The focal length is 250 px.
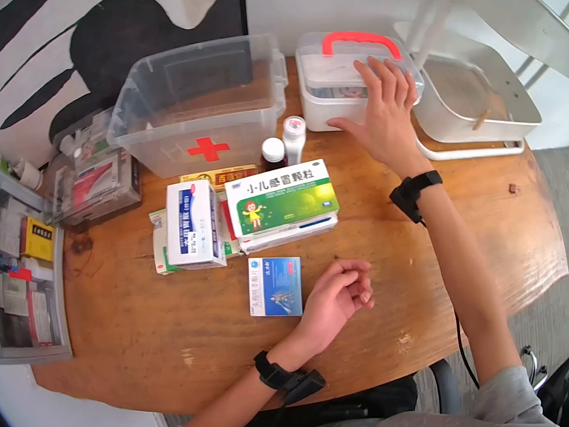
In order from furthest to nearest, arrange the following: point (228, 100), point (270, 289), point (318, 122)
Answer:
1. point (228, 100)
2. point (318, 122)
3. point (270, 289)

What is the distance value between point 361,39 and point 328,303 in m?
0.413

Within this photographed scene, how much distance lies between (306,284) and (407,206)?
0.202 metres

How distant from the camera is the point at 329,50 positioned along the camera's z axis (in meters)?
0.334

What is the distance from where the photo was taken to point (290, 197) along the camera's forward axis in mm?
324

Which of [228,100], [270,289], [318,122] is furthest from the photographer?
[228,100]

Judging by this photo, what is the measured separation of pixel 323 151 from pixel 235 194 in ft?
0.640

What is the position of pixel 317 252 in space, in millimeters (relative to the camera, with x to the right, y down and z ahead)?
(52, 62, 392)

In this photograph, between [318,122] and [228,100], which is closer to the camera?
[318,122]

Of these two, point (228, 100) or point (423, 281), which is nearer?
point (423, 281)

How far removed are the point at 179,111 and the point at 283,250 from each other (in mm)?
358

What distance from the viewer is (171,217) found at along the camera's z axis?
0.969 ft

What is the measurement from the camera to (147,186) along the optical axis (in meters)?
0.429

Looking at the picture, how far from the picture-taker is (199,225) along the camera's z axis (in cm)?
29.5

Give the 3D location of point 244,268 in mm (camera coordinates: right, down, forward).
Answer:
(-64, 86, 387)

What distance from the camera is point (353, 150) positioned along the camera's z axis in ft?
1.440

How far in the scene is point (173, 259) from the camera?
28.5 cm

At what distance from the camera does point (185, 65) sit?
1.197ft

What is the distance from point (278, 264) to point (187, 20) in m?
0.440

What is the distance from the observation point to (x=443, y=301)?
36.0cm

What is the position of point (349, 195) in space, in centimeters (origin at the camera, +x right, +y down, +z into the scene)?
(11.0, -3.0, 41.3)

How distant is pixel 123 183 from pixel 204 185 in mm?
180
